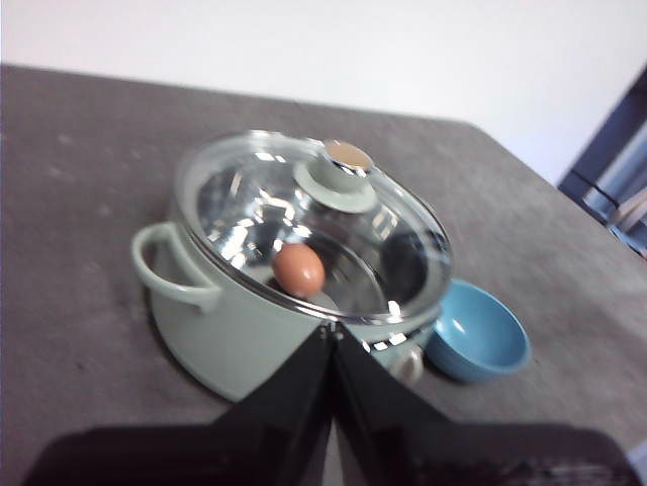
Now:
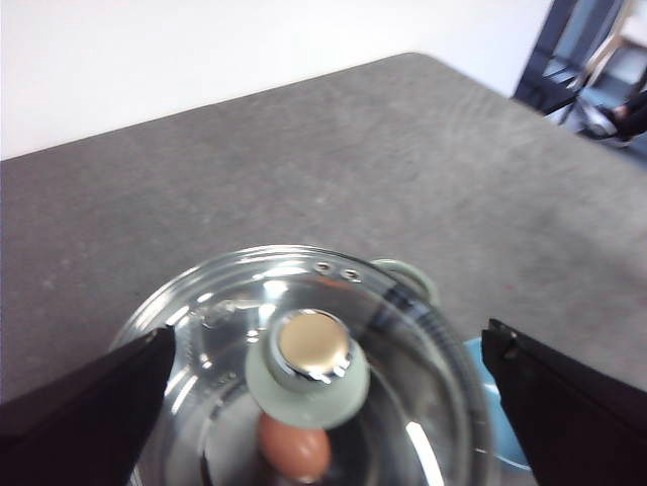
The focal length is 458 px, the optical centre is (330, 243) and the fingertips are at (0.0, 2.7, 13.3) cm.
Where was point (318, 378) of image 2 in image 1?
[345, 169]
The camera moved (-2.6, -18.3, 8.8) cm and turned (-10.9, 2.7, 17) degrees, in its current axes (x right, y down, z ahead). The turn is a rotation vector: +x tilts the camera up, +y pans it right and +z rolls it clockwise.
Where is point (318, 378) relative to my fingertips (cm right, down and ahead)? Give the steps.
In image 1: (345, 169)
Lens distortion: small
Without the rotation = (345, 169) rotated by (10.9, -2.7, -17) degrees = (287, 79)
Parallax in y = 79 − 378 = -299 px
Pixels from centre = 79 − 243 = -164 px
Depth = (focal length × move down − pixels from centre × move ahead) / parallax = (458 × (-18.3) − (-164) × 8.8) / (-299) = (-8381.4 − (-1443.2)) / (-299) = -6938.2 / (-299) = 23.2 cm
Right of the camera = (x − centre x) × depth / focal length = (318 − 330) × 23.2 / 458 = -0.6 cm
Down from the camera = (y − centre y) × depth / focal length = (378 − 243) × 23.2 / 458 = 6.8 cm
Offset = (right, down, depth) − fingertips = (-0.6, 6.8, 23.2) − (0.0, 2.7, 13.3) = (-0.6, 4.1, 9.9) cm
If I closed now, would that point be between the fingertips? no
